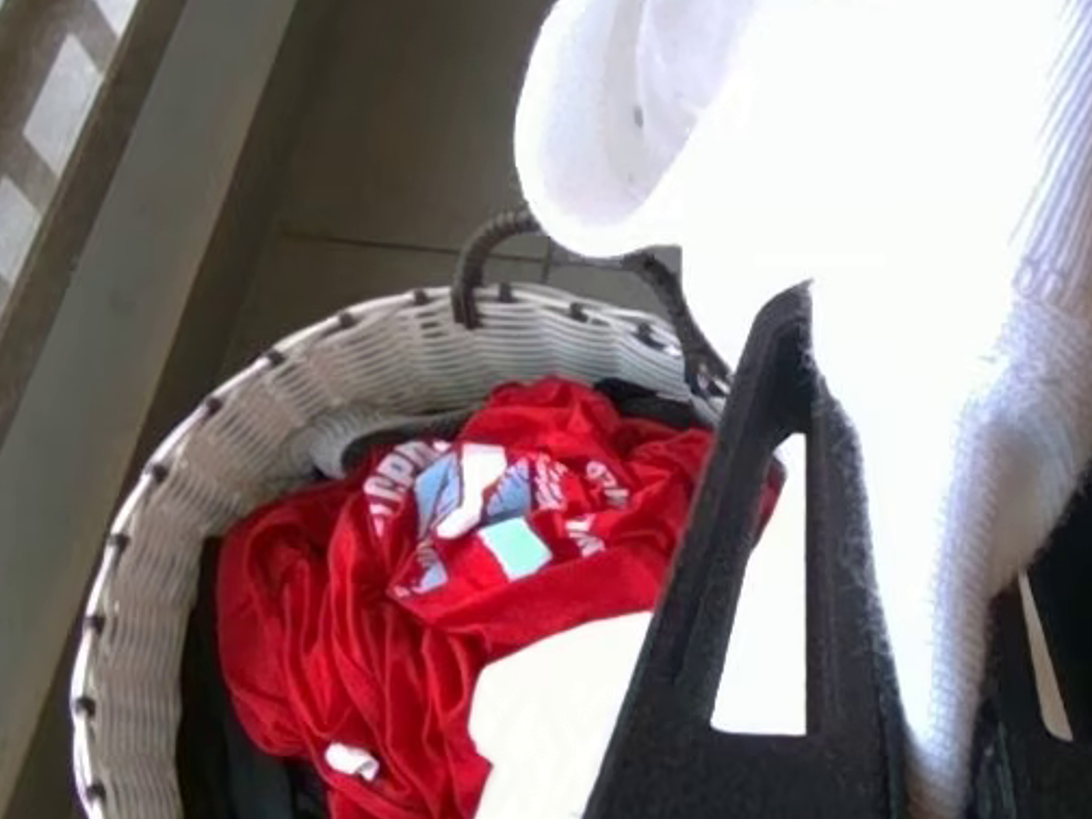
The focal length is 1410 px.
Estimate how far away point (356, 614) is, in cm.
63.9
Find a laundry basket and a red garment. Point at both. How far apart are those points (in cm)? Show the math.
Laundry basket: pixel (425, 349), depth ≈ 74.1 cm
Red garment: pixel (492, 538), depth ≈ 65.6 cm
Gap across the image ≈ 10.3 cm
Depth gap = 74.1 - 65.6 = 8.5 cm
Distance = √(gap across the image² + depth gap²) = √(10.3² + 8.5²) = 13.4 cm
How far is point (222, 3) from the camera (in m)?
1.01
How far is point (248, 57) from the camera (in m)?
1.06
